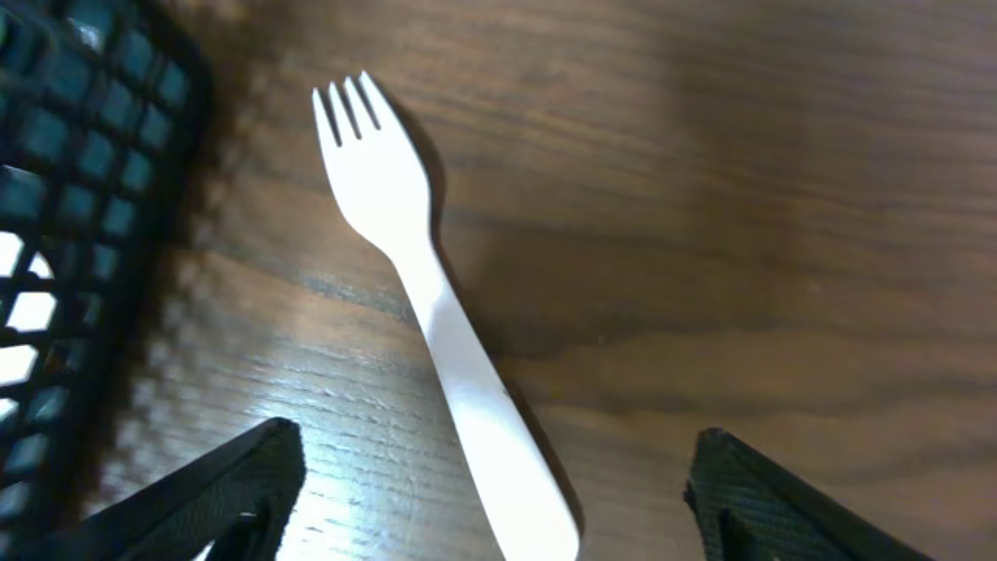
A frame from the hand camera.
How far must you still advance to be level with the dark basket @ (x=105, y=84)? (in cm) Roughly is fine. 4 centimetres
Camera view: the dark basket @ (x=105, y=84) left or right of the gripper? left
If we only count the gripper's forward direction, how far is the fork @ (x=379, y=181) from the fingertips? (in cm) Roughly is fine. 8 centimetres
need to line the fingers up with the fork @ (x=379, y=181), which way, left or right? left
